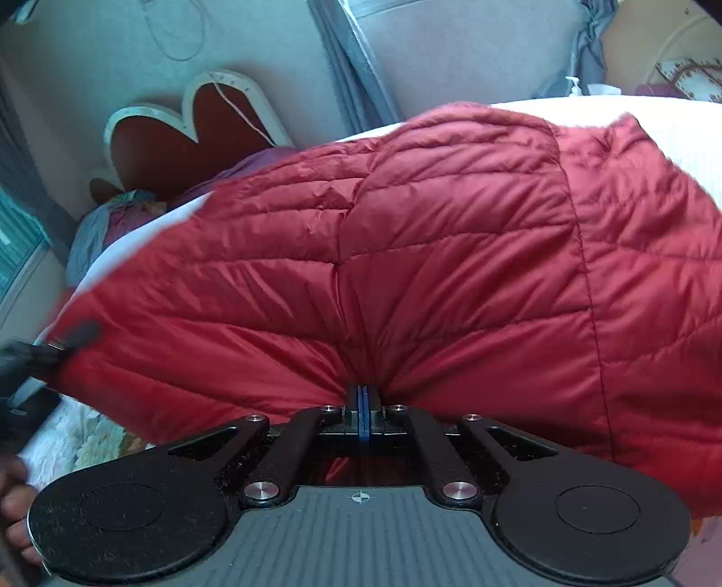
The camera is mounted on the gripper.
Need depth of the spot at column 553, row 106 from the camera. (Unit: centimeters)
28.7 cm
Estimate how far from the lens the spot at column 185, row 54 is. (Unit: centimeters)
90.7 cm
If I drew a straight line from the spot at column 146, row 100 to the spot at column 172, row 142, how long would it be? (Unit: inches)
10.6 in
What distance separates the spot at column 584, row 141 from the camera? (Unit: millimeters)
202 mm
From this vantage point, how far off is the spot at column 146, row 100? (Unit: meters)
1.057 m
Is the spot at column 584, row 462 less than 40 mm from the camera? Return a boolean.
false
